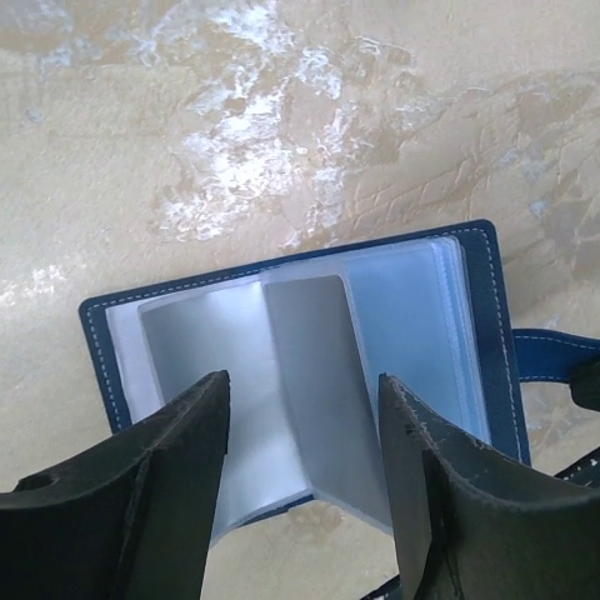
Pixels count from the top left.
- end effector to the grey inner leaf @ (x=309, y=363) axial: 0.022 m
